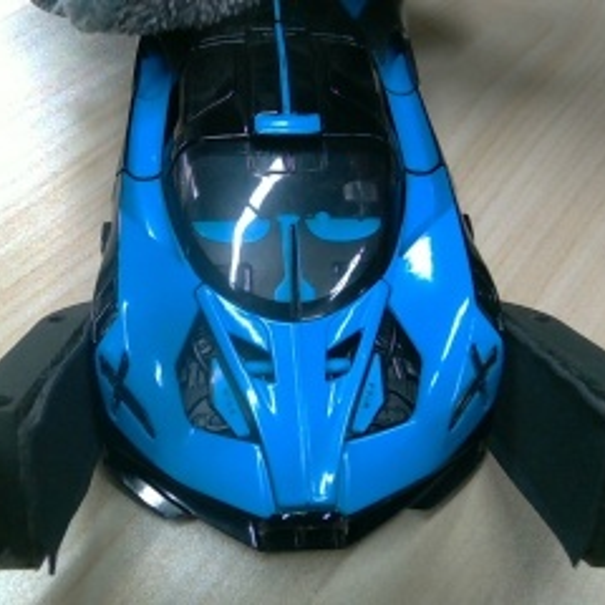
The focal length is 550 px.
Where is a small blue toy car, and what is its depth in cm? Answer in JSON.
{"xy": [296, 341], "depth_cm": 7.9}
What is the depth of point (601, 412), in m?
0.063
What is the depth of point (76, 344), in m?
0.079
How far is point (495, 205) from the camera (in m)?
0.132
